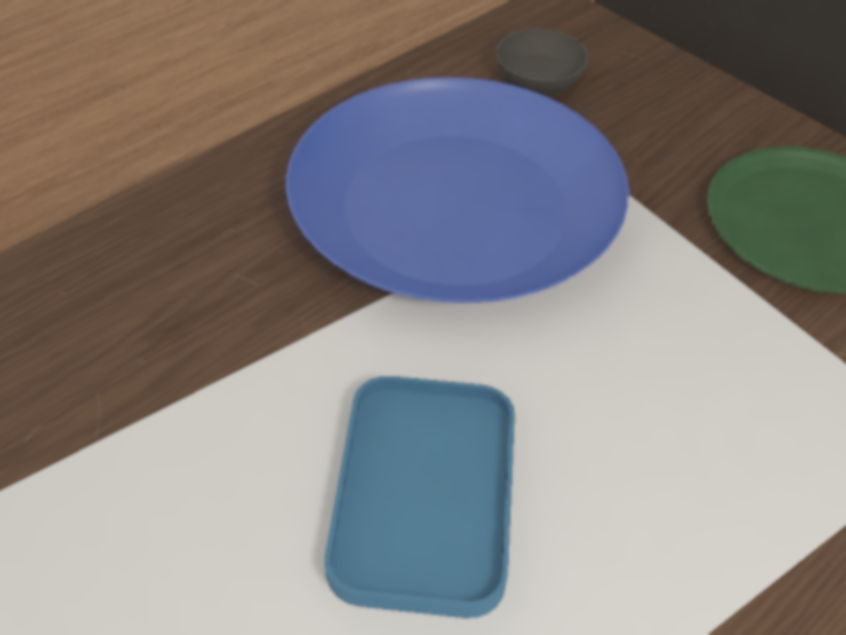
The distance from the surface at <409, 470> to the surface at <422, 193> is 21.9 cm.
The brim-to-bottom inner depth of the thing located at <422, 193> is 2.4 cm.
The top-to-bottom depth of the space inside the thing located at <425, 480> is 1.0 cm.
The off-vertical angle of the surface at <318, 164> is 56°.
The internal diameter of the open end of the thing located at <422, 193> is 21.5 cm.
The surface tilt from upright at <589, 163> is 56°.
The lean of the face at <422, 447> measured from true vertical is 90°.
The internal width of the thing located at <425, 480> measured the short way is 8.2 cm.
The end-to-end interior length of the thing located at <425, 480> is 12.5 cm.
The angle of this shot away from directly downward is 42°.
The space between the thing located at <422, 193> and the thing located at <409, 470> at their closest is 4.8 cm.
